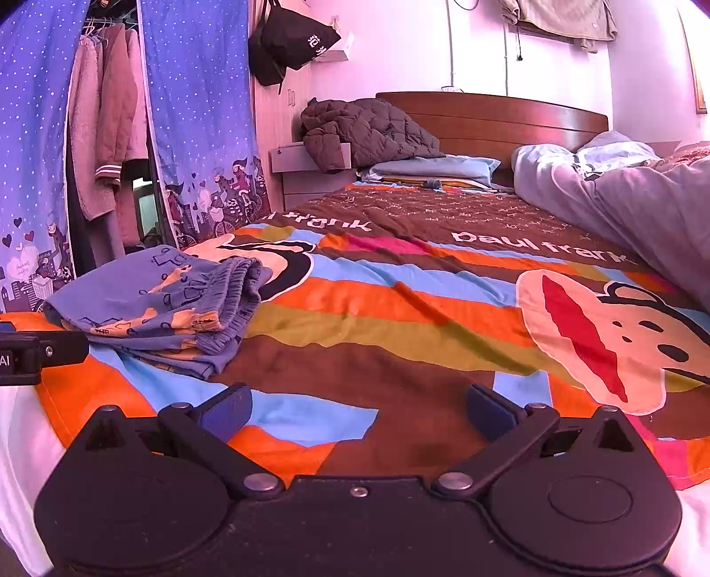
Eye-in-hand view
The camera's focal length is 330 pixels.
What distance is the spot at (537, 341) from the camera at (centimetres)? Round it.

Roughly 29 centimetres from the viewpoint.

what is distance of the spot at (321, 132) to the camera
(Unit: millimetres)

Depth: 1433 millimetres.

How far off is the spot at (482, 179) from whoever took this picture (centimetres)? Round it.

About 141 centimetres from the camera.

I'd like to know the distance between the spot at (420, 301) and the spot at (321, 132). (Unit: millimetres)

Close to 1386 millimetres.

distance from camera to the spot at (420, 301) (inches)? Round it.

Roughly 14 inches.

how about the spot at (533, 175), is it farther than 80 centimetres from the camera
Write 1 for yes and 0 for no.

1

